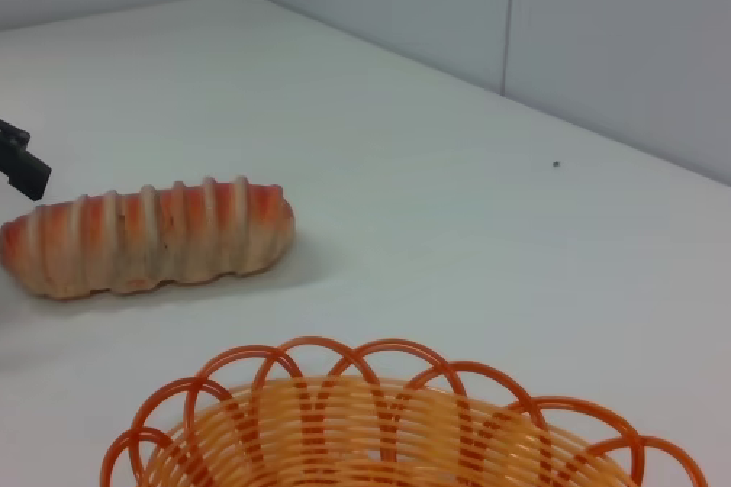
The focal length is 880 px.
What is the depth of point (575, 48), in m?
0.58
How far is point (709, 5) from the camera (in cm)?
49.2
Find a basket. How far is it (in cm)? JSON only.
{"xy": [321, 447], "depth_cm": 30.6}
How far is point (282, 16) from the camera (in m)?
0.88
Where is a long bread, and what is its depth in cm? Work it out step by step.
Location: (147, 236)
Opposite edges: (0, 261), (294, 216)
Apparent size = sqrt((294 - 0)^2 + (261 - 216)^2) = 297 px
Physical size ≈ 14.4 cm
Distance = focal length * physical size / apparent size = 880 * 14.4 / 297 = 42.7 cm
